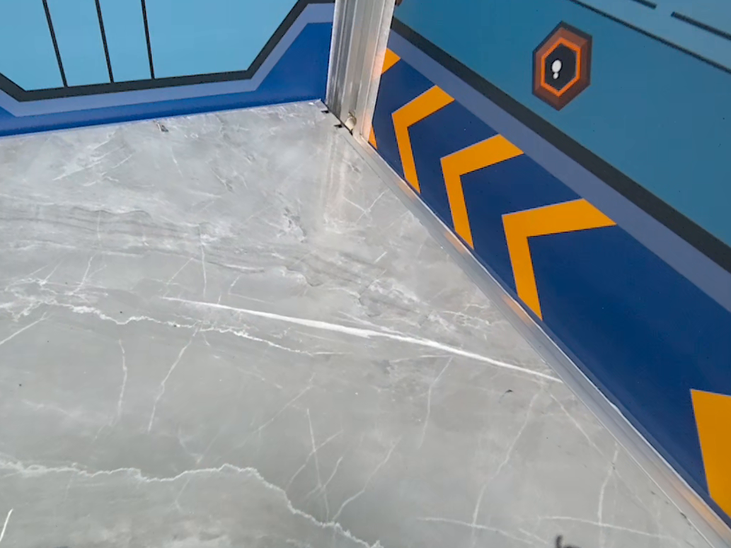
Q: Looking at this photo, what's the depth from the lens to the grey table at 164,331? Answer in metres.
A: 0.252
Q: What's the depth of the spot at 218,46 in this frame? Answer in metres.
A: 0.438
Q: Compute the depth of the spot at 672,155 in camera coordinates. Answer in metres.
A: 0.284
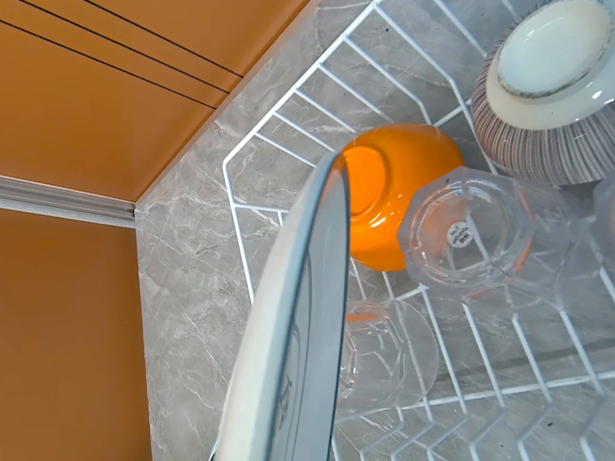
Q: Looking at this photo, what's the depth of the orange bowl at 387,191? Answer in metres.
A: 0.312
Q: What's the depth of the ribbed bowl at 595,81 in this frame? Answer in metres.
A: 0.247
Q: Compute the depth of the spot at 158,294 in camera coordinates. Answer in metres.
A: 0.674
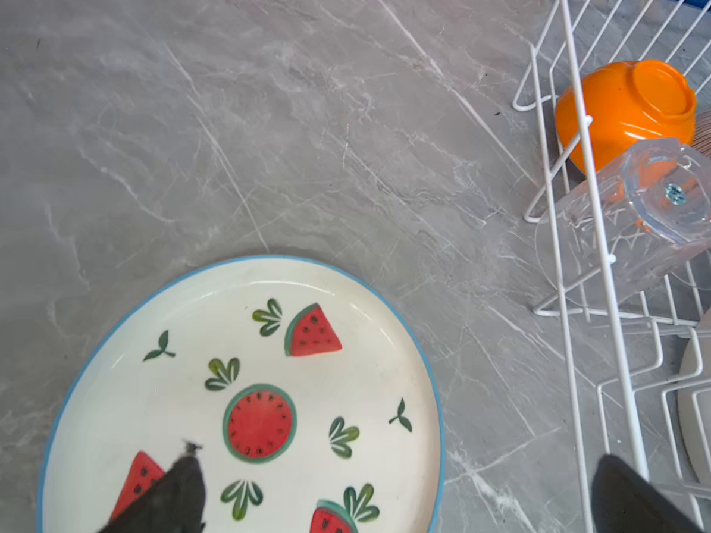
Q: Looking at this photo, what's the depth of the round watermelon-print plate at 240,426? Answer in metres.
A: 0.241
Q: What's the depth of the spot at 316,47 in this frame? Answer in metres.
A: 0.358
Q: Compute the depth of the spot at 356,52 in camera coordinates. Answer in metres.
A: 0.362
